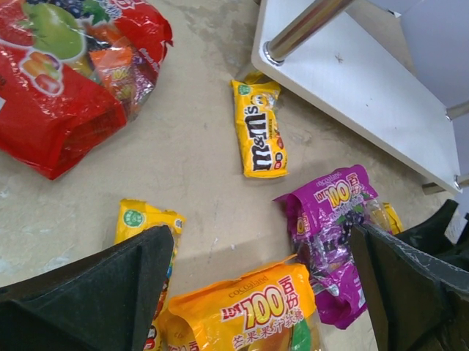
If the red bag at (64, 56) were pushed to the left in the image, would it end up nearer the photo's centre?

no

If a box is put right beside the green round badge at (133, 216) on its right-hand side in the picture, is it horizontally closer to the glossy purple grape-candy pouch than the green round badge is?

yes

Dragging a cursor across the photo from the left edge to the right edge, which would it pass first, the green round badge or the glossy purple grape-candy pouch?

the green round badge

